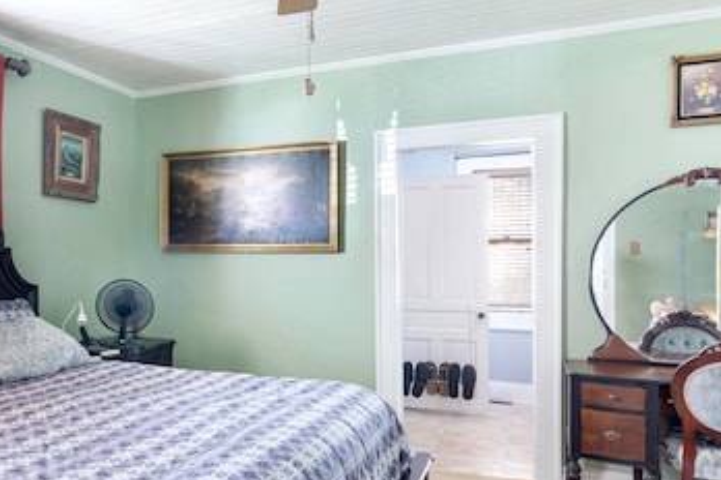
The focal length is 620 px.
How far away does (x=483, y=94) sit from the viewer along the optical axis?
12.7 ft

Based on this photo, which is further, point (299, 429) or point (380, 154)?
point (380, 154)

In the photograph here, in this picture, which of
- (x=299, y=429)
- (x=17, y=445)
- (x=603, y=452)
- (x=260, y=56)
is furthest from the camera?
(x=260, y=56)

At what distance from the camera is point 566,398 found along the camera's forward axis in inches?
143

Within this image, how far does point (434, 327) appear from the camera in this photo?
5.60m

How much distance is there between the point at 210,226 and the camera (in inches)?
167

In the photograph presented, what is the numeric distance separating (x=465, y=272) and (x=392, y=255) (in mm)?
1703

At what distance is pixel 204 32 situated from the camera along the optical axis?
3.41 m

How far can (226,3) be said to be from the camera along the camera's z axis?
3049 millimetres

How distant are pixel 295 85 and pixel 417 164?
2.17 m

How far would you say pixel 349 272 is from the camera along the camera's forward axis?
4028mm

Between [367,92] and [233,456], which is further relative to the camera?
[367,92]

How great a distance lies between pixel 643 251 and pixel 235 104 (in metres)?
2.63

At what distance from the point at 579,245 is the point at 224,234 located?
2183 millimetres

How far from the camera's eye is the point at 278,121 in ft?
13.7

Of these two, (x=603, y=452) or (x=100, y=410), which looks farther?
(x=603, y=452)

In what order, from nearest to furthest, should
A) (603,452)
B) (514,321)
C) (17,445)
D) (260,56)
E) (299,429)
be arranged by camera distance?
(17,445), (299,429), (603,452), (260,56), (514,321)

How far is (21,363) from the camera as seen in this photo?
94.6 inches

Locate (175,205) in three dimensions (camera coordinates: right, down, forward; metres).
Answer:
(-1.34, -0.25, 4.31)

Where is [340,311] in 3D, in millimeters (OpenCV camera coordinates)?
(-149, 467, 4038)

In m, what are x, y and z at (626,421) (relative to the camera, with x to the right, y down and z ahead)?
(1.20, 0.85, 3.12)

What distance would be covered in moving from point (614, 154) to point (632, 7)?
28.9 inches

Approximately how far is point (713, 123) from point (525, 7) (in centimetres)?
113
